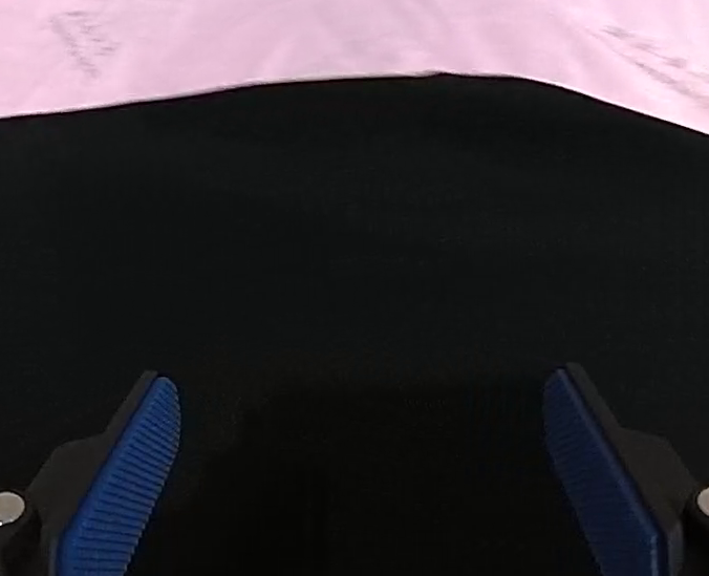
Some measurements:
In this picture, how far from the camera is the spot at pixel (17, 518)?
7.1 cm.
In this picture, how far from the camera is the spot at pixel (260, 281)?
20.5 cm.
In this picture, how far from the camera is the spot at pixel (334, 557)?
15.7 cm.
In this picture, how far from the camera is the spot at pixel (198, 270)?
21.0 cm.
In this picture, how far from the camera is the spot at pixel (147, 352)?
19.7 cm.
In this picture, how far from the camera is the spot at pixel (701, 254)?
18.6 cm.
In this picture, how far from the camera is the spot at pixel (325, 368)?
18.6 cm.
